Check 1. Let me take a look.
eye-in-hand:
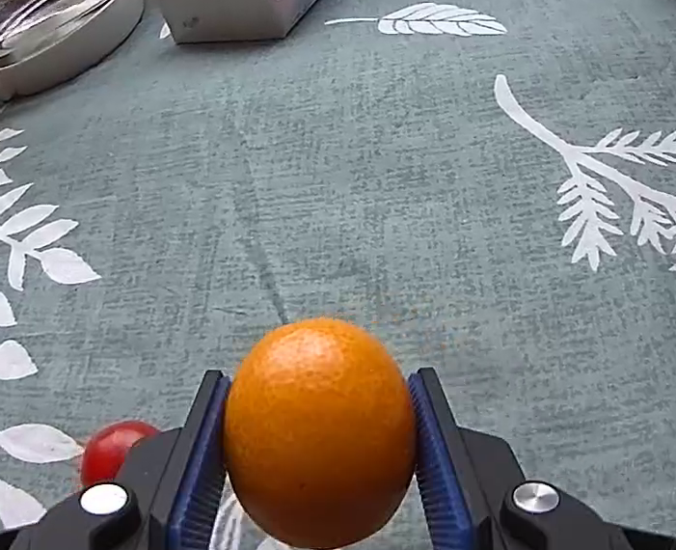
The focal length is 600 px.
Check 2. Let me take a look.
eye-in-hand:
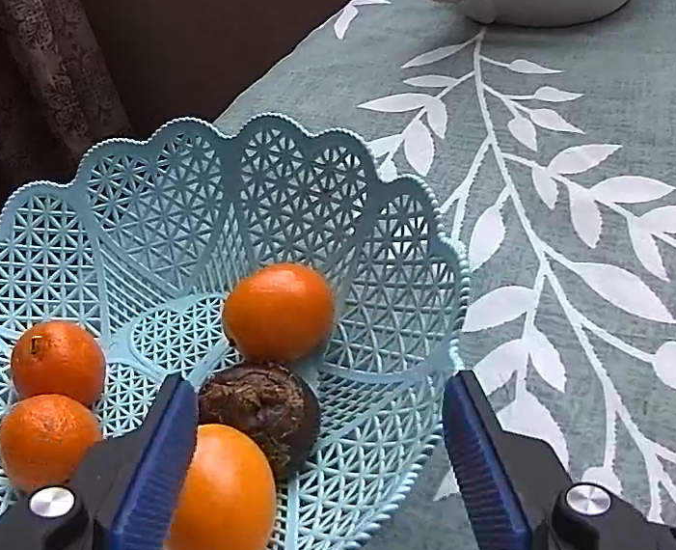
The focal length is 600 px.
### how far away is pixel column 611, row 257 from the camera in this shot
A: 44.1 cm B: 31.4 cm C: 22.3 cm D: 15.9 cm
C

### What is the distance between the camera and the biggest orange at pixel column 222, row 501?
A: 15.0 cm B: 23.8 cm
A

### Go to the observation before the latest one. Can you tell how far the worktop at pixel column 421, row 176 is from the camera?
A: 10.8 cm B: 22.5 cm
B

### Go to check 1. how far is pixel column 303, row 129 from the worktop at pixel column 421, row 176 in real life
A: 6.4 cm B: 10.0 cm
A

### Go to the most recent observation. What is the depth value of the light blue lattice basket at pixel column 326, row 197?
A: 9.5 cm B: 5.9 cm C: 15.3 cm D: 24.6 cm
D

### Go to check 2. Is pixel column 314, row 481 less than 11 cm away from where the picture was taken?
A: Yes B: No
B

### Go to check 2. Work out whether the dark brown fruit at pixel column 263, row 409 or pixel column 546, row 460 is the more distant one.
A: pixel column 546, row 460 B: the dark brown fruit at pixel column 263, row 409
B

